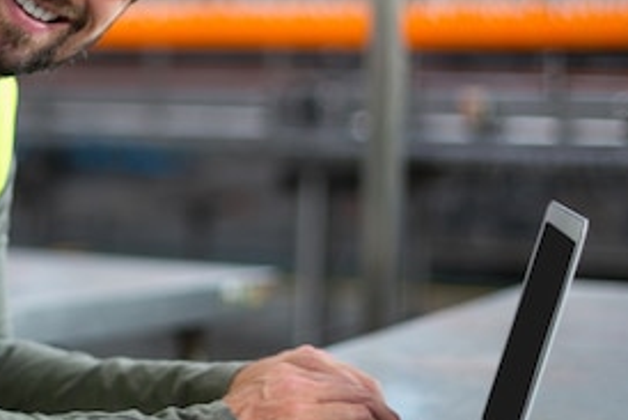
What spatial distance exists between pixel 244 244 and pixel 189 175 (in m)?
0.93

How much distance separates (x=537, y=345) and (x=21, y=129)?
276 inches

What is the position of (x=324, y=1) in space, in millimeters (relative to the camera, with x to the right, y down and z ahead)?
(58, -1140, 8149)

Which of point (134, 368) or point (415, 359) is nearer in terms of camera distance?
point (134, 368)

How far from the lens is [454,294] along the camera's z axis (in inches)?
311

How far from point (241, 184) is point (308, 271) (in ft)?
9.87

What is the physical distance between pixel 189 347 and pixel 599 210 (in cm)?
412

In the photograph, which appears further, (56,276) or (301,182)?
(301,182)

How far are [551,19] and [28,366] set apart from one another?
5801mm

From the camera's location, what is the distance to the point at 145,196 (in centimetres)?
877

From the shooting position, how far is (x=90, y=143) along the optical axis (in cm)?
726

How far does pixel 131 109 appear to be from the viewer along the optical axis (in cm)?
841

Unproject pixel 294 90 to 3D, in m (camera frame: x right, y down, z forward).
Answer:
(-0.09, -0.55, 6.92)

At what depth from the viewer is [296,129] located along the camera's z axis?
6315 millimetres

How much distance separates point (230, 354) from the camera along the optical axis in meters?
5.98

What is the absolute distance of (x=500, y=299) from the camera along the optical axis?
257 centimetres

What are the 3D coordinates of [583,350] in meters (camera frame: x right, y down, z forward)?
(0.34, 0.18, 1.98)

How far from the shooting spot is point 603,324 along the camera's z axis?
2.23 metres

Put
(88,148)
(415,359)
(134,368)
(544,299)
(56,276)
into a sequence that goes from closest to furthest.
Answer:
(544,299), (134,368), (415,359), (56,276), (88,148)

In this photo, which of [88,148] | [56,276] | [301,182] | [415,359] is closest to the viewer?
[415,359]

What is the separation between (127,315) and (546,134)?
3.36 metres

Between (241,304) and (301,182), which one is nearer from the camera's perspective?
(241,304)

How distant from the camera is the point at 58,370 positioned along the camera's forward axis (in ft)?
5.00
